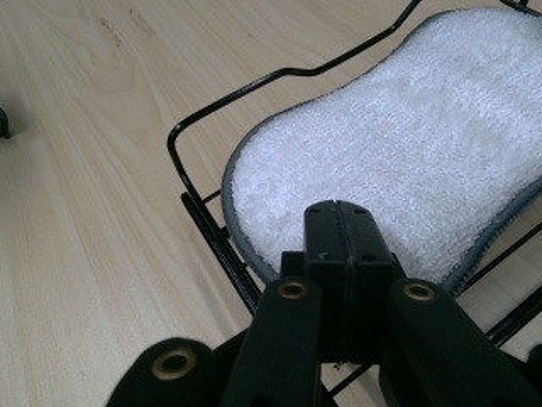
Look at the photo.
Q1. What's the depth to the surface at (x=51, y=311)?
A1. Roughly 7.1 in from the viewpoint.

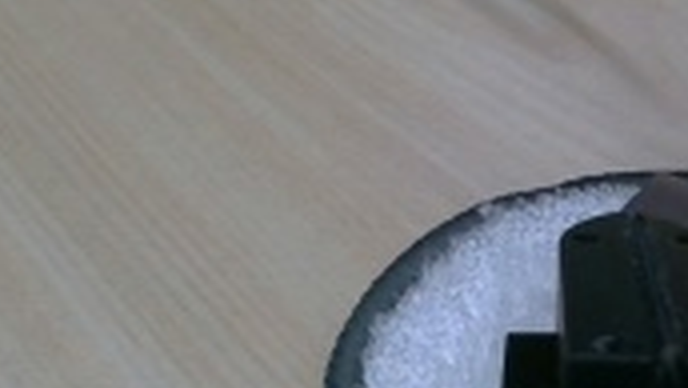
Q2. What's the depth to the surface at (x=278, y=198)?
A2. Roughly 6.2 in from the viewpoint.

